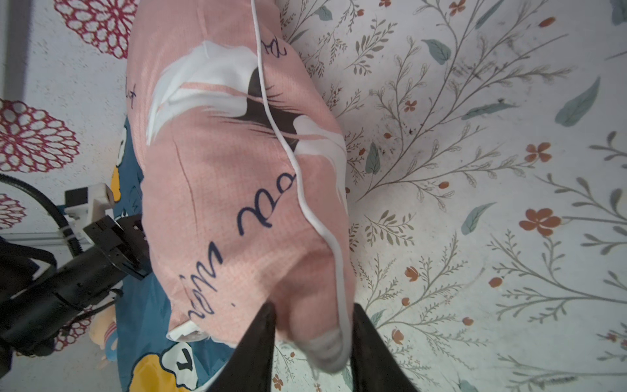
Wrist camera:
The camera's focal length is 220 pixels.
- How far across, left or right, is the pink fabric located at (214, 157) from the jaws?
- left 2.0 inches
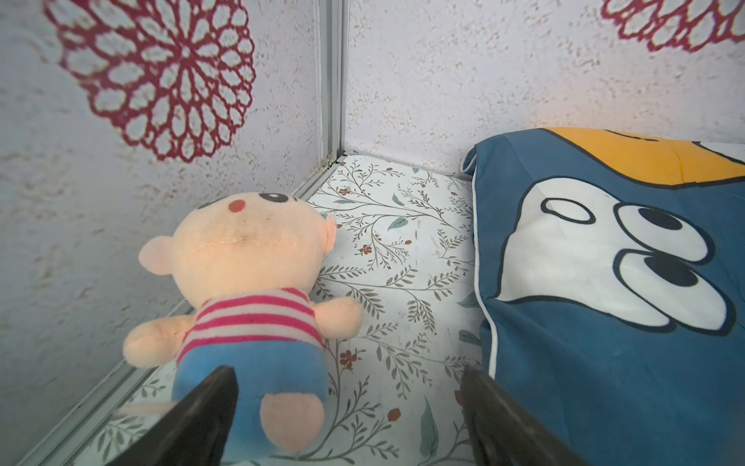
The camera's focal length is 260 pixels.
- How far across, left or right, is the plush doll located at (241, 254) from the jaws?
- left 2.9 inches
